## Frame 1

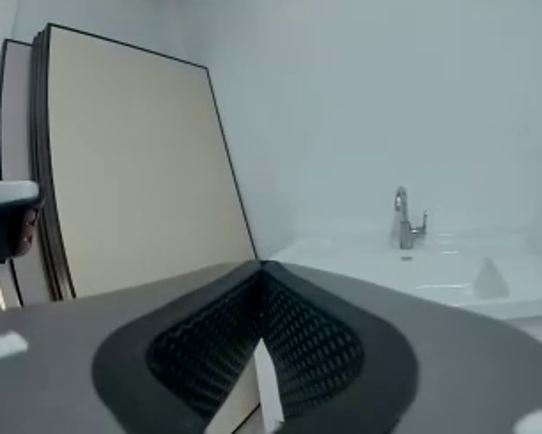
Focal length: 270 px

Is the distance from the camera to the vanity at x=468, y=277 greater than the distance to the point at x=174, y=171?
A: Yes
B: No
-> B
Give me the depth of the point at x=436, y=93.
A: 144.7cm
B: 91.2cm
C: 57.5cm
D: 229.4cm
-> B
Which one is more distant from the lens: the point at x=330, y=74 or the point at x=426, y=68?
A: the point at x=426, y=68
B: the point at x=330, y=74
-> B
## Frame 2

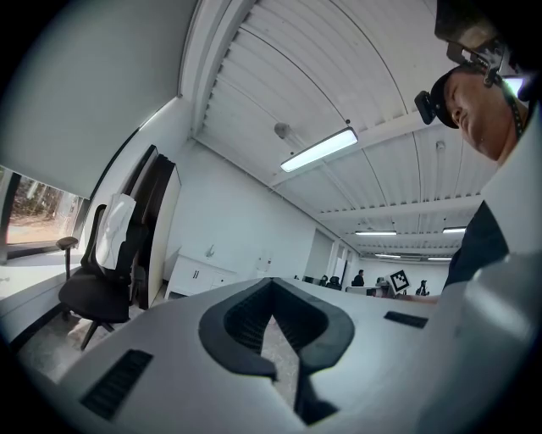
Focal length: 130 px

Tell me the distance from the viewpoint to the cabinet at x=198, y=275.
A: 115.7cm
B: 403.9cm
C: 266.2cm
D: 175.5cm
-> D
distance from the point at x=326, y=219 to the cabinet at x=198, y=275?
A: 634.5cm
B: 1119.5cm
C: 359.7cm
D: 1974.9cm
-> C
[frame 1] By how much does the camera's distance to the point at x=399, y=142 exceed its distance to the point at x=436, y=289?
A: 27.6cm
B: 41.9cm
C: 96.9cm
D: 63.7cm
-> A
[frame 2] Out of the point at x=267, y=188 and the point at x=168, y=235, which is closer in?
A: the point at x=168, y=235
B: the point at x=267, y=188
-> A
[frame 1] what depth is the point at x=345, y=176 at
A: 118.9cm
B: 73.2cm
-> A
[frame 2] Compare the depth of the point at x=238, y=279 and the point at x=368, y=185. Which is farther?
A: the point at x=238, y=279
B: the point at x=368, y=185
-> A
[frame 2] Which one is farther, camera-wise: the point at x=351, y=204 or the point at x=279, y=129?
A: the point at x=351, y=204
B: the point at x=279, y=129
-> A
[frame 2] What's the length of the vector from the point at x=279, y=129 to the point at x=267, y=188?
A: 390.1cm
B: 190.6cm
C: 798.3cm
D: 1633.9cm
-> B
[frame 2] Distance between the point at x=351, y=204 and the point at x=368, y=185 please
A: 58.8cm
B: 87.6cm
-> B
